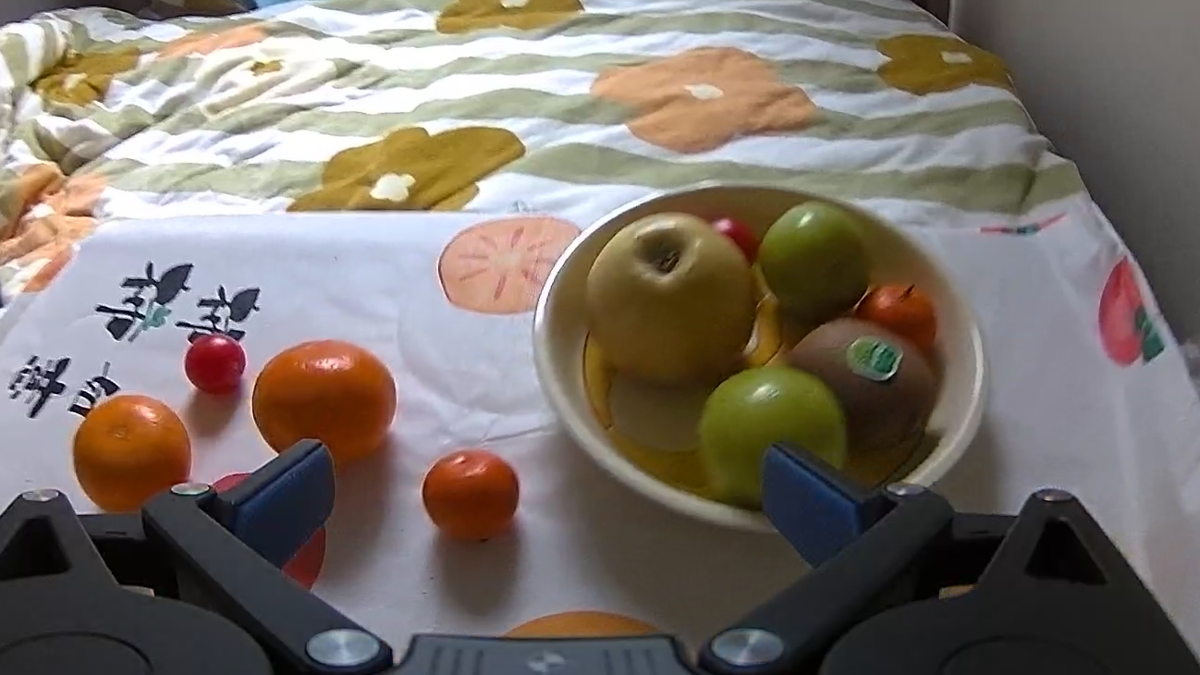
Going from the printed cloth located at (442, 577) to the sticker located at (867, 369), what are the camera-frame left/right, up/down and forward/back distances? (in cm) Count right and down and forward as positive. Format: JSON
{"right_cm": 16.1, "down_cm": -7.8, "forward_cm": -0.2}
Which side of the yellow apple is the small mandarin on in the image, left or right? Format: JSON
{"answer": "left"}
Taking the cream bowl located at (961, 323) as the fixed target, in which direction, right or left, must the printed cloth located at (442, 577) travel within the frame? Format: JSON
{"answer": "right"}
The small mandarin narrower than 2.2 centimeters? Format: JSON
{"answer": false}
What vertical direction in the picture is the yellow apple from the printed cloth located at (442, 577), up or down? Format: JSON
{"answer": "up"}
